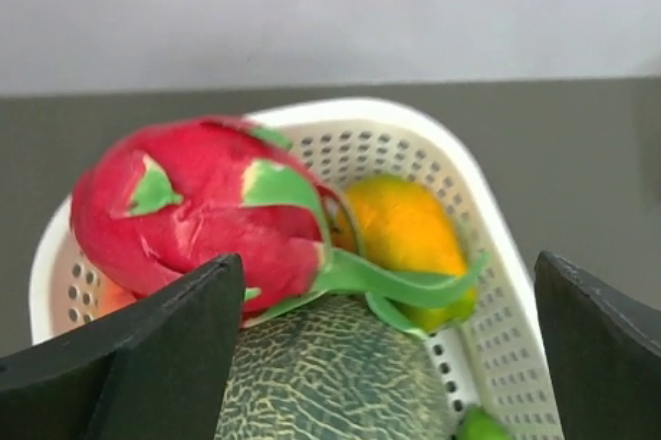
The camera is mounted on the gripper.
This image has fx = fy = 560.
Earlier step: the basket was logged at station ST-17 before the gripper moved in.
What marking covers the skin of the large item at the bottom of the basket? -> It has a net-like pattern of pale lines over a dark green skin.
State whether the pink-red dragon fruit @ (191, 210) appears left or right of the gripper. Answer in a sentence. -> Relative to the end effector, the pink-red dragon fruit @ (191, 210) falls on the left.
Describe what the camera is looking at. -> A pale basket with small holes holds several fruits, including a pinkish-red one with green leafy parts, an orange-yellow one and a dark green one. The basket sits on a grey surface, with a lighter area behind it. Two dark gripper fingers reach in from the left and right.
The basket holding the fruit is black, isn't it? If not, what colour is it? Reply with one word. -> White
Relative to my gripper, is the orange-yellow fruit @ (405, 229) on the left or the right? Answer in a sentence. -> The lateral correction needed for the orange-yellow fruit @ (405, 229) is to the right.
Quick sanity check: is the netted green melon @ (335, 426) closer than 5 cm to the end effector tips? Reply YES or NO. -> NO
Determine the axial distance between the fingertips and the orange-yellow fruit @ (405, 229). Answer in a sentence. -> Along the gripper's pointing direction, the orange-yellow fruit @ (405, 229) lies ahead of the fingertips by 10.5 cm.
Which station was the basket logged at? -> The basket was logged at station ST-17.
